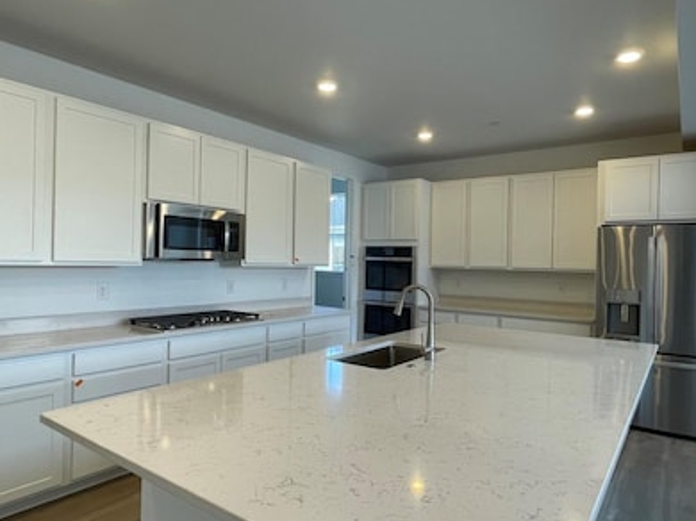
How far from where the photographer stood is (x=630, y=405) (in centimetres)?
160

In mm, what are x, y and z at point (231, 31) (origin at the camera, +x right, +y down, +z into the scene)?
(-635, -1256, 2663)

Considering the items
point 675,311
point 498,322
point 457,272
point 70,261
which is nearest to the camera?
point 70,261

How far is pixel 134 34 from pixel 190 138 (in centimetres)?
86

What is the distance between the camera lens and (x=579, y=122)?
165 inches

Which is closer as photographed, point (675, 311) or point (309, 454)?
point (309, 454)

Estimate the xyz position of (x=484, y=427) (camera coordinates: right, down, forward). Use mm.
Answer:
(400, 486, 1383)

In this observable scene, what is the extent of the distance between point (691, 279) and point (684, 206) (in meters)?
0.62

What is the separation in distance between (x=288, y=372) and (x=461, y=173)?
4.33 m

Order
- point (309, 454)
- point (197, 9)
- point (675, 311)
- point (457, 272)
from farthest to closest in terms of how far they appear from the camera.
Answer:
point (457, 272) → point (675, 311) → point (197, 9) → point (309, 454)

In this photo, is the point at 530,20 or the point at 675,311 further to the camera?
the point at 675,311

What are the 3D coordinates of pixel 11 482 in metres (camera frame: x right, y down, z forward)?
(-1.70, 1.13, 2.45)

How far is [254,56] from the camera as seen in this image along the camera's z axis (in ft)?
9.78

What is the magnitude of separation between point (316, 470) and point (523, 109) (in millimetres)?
3583

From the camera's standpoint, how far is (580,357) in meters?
2.37

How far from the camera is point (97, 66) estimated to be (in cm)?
327

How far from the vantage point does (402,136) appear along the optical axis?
15.7 feet

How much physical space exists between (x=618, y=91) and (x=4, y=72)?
4.02 metres

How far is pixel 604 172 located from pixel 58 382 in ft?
14.5

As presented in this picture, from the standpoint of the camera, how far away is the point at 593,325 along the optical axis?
14.2 feet

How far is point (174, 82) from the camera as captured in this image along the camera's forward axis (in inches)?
138

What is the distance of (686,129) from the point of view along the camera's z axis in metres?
3.67

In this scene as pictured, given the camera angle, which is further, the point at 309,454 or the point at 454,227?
the point at 454,227
